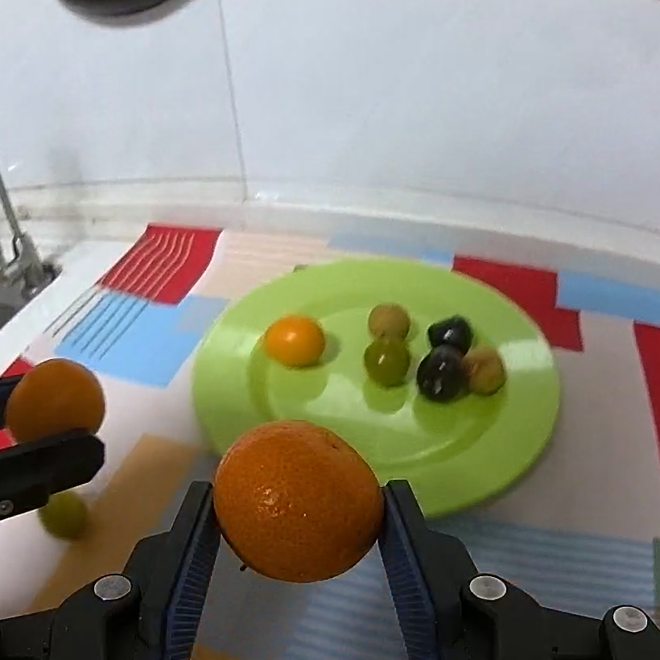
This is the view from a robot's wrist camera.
Next: the orange at (298, 502) or the green plate at (459, 451), which is closer to the camera? orange
Width across the orange at (298, 502), please. (in mm) Roughly is fine. Digits only. 40
For the yellow fruit at (293, 339), is its width over 60 millimetres? No.
